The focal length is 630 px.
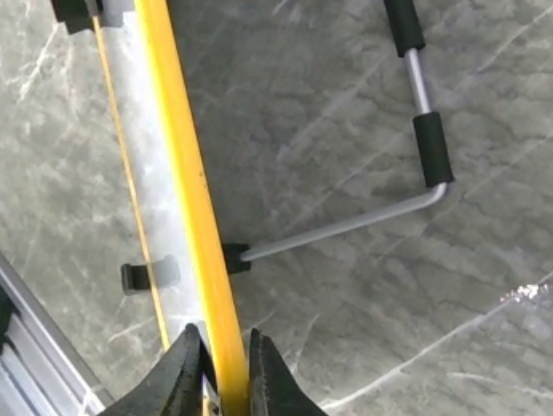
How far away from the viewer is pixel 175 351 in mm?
125

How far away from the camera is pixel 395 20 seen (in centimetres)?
24.5

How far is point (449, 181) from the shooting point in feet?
0.775

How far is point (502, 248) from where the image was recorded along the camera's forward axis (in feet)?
0.742

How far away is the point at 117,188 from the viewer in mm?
368

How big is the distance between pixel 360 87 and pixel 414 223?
0.059m

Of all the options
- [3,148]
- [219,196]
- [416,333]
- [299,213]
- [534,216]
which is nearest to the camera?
[534,216]

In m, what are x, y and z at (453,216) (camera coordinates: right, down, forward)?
(0.066, 0.004, 0.238)

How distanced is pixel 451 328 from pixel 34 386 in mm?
331

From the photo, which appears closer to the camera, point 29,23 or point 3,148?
point 29,23

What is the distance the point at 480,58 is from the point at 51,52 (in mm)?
280

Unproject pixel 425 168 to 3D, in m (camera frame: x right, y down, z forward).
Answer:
(0.055, -0.014, 0.237)

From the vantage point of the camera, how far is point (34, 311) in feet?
1.440

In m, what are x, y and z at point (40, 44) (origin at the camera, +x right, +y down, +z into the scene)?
(-0.153, -0.105, 0.411)

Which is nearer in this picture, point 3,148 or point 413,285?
point 413,285

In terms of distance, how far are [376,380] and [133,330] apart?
166mm

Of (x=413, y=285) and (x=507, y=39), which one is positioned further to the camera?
(x=413, y=285)

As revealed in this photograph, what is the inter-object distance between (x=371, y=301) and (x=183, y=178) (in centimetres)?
16.8

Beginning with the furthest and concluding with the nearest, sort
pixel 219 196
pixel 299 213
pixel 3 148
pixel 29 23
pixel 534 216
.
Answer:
pixel 3 148 > pixel 29 23 > pixel 219 196 > pixel 299 213 > pixel 534 216

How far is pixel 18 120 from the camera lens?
1.433 feet

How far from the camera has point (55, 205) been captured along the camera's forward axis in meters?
0.413

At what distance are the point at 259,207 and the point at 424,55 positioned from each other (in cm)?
10.1

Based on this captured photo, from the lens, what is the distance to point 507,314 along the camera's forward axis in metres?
0.226
